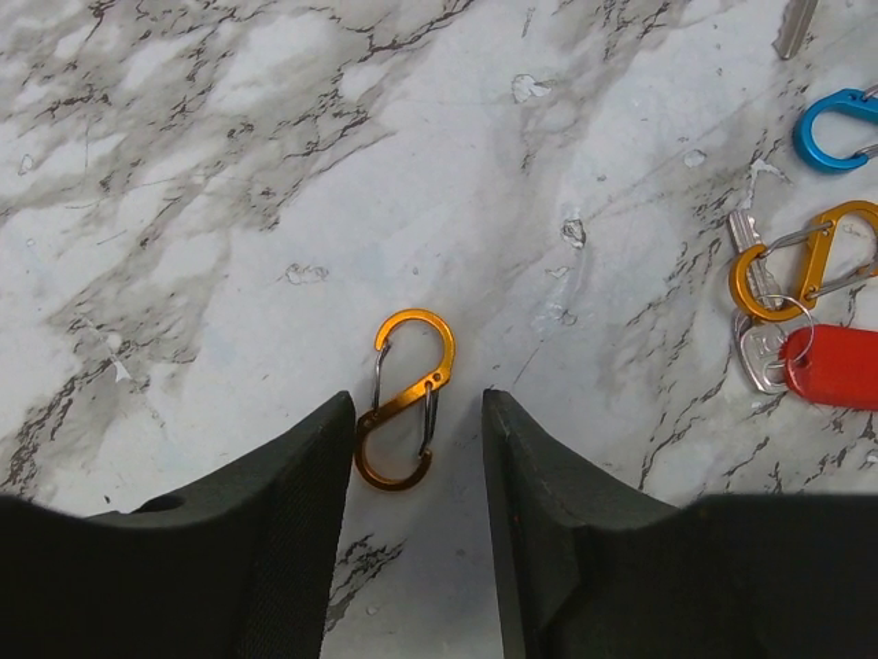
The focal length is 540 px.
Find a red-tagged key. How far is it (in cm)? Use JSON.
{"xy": [837, 374], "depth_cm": 14.6}
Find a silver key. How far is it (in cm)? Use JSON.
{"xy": [788, 37], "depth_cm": 15.7}
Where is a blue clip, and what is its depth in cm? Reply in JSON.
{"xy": [827, 165], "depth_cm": 14.8}
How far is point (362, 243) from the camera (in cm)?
15.7
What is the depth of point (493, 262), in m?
0.156
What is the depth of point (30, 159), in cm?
16.2
